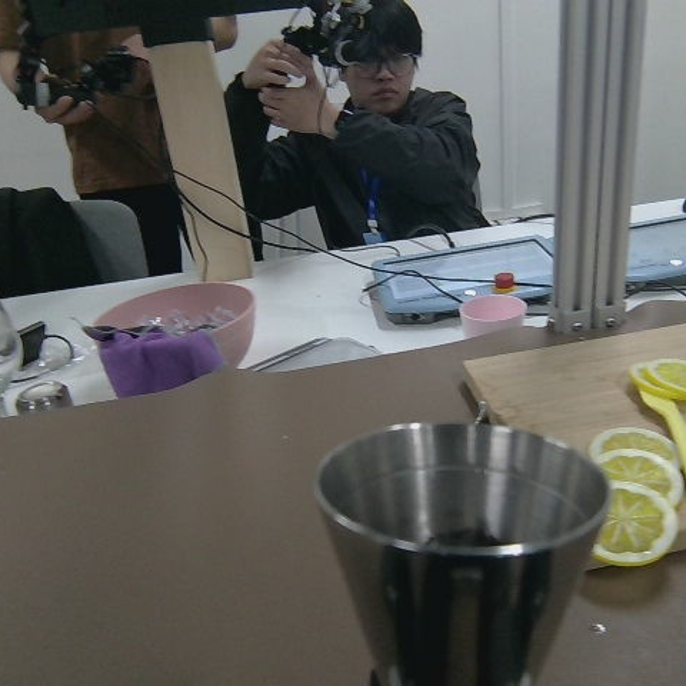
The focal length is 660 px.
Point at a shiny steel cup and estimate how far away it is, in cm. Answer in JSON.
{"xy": [462, 525], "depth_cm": 12.6}
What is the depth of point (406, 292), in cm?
98.6
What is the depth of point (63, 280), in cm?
129.5
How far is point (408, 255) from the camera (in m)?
1.121
